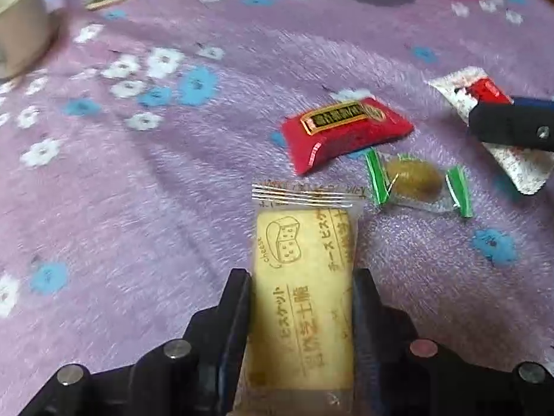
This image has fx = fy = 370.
Question: Counting pixel rows from the top of the image, which of the yellow biscuit packet at [296, 390] or the white mug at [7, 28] has the higher row index?
Answer: the yellow biscuit packet

Question: Switching this landscape shot to portrait by rotating it 90 degrees to the right, is the white mug above or below the yellow biscuit packet at [296, 390]?
Answer: above

Question: If the arm must grab whichever item is horizontally nearer the left edge of the image, which does it take, the red packet at [325, 133] or the white mug?
Answer: the white mug

Question: Pulled directly away from the camera, would the red packet at [325, 133] lead the way ahead of the yellow biscuit packet at [296, 390]?
Answer: yes

Question: In a re-render with exponential distance fog, which would show weaker contrast, the yellow biscuit packet at [296, 390] or the white mug?
Answer: the white mug

